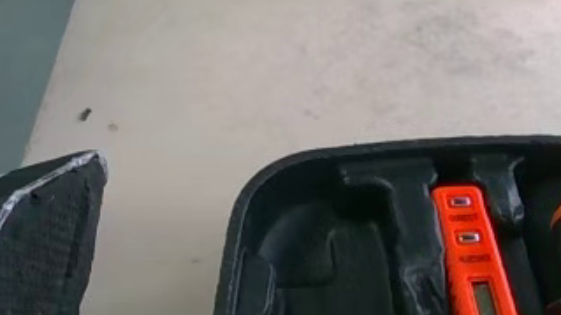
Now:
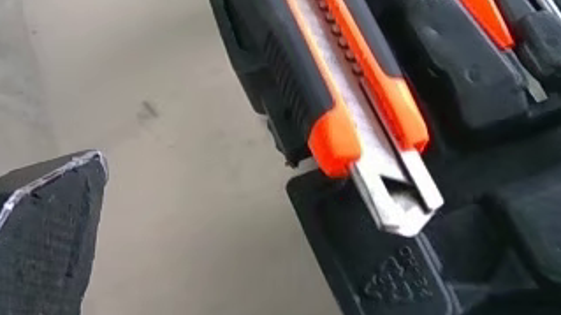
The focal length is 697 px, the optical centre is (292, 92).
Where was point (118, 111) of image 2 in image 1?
out of view
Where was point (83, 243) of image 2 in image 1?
on the gripper
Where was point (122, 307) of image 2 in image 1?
out of view
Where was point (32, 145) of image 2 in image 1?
out of view
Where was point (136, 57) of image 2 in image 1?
out of view
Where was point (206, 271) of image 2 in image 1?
out of view
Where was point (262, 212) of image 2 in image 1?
out of view
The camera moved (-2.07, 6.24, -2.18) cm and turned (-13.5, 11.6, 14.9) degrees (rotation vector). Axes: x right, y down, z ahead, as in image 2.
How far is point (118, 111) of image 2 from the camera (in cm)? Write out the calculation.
In image 1: out of view, so can't triangulate
Depth by eye ≈ 21.8 cm
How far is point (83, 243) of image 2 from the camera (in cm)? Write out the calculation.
In image 1: it moves with the camera, so can't triangulate
Depth by eye ≈ 9.2 cm
